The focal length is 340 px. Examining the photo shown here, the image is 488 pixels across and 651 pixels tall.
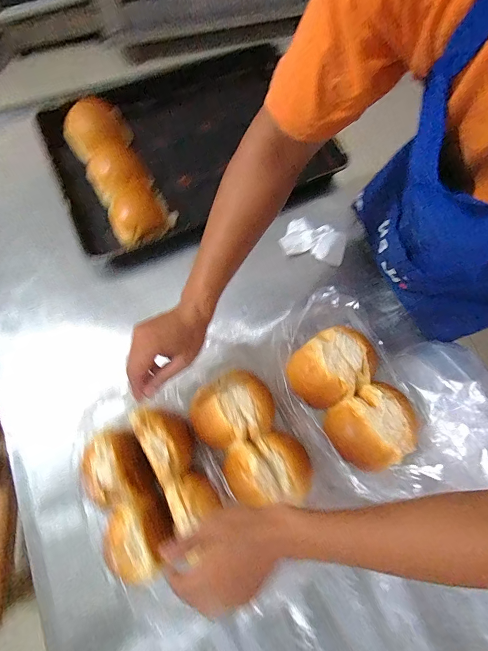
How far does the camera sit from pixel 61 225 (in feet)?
2.486

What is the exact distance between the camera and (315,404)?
56.5 cm

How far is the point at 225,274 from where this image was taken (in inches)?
18.49

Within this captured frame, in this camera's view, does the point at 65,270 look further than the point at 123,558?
Yes

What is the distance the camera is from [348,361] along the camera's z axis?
1.803 feet

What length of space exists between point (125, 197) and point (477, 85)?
60.7 centimetres

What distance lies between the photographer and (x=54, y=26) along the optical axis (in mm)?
1692

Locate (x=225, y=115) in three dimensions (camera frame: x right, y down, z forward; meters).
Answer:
(-0.042, -0.494, 0.791)

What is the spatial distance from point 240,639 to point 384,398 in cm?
42.4

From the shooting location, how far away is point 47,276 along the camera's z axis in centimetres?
66.8

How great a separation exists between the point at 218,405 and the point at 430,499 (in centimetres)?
29.6

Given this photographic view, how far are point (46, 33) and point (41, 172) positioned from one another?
5.088ft

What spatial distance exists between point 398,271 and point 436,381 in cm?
19.9

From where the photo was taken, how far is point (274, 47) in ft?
2.657

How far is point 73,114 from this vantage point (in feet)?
2.297

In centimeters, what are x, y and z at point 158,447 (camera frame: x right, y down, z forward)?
(-12.6, 17.9, 49.5)

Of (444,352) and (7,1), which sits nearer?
(444,352)

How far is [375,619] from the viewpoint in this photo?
0.503 metres

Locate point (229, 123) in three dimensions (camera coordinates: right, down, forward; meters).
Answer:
(-0.035, -0.472, 0.788)

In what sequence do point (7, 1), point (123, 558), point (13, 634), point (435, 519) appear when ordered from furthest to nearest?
point (7, 1) → point (13, 634) → point (123, 558) → point (435, 519)

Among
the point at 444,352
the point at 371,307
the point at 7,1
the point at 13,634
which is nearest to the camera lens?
the point at 444,352

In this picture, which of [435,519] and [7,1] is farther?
[7,1]

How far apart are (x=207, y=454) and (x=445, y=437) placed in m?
0.387
